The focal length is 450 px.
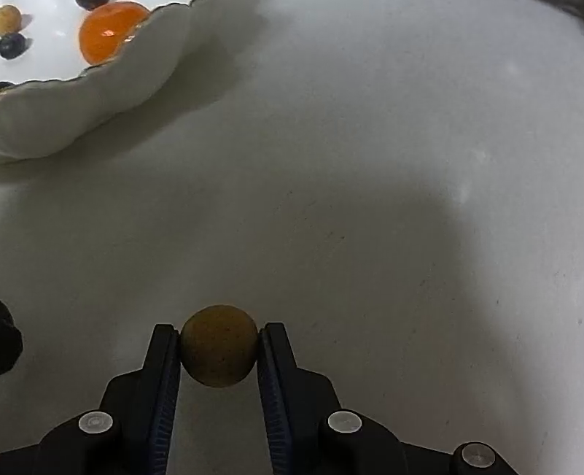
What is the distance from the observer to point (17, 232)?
0.585 feet

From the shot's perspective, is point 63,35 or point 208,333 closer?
point 208,333

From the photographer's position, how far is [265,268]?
16.9 centimetres

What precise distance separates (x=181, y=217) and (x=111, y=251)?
32 mm

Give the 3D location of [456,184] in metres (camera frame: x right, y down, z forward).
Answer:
(0.074, -0.022, 0.190)

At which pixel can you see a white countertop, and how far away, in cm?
(431,225), 17.9 cm

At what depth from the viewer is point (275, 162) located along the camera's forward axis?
0.199 meters

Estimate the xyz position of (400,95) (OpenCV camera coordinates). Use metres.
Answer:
(0.059, -0.073, 0.224)

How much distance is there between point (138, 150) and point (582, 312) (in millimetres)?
213

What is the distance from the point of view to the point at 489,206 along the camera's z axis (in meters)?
0.184

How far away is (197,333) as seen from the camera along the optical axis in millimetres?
113

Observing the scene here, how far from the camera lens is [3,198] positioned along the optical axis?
0.190m

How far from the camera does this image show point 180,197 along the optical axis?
18.8 centimetres

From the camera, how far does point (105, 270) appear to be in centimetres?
16.8

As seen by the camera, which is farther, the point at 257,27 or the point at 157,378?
the point at 257,27

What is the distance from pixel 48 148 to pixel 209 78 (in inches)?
3.96

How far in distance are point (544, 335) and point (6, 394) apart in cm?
20.4

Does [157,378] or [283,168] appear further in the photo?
[283,168]
